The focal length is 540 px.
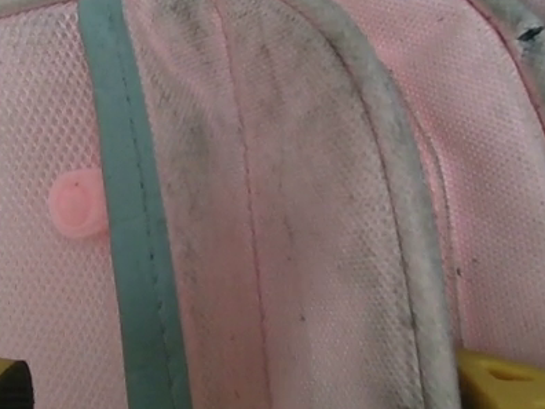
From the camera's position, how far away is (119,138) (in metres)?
0.095

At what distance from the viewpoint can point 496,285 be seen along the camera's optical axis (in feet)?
0.317

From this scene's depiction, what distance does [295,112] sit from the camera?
0.303 feet

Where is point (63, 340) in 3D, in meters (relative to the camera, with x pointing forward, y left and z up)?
(0.108, 0.043, -0.028)

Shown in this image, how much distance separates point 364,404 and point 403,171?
36 mm

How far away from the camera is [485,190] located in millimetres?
95

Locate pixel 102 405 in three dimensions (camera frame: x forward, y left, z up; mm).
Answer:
(106, 34, -40)

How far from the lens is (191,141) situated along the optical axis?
0.315 feet

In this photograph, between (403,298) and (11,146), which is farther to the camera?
(11,146)

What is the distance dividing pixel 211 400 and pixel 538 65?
0.260 ft

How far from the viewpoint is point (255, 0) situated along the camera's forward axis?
0.092m

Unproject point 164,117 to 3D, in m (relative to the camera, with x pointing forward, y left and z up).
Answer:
(0.095, 0.019, 0.016)

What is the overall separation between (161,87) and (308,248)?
0.039 meters

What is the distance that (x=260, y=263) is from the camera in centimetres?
9.8

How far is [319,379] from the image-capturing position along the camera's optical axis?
3.60 inches

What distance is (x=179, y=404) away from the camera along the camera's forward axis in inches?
3.69

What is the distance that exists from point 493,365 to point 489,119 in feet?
0.129

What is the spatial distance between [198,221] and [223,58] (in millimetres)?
30

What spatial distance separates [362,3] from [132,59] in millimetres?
44

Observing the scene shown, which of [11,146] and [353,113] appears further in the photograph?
[11,146]
